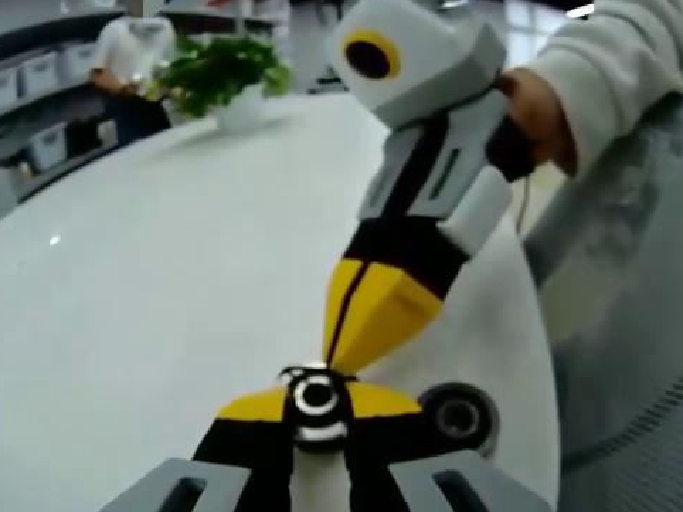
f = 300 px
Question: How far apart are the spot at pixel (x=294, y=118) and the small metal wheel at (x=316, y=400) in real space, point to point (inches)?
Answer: 35.3

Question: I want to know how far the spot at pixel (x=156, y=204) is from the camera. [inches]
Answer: 14.3

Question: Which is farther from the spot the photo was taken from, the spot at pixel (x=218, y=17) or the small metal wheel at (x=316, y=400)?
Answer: spot at pixel (x=218, y=17)

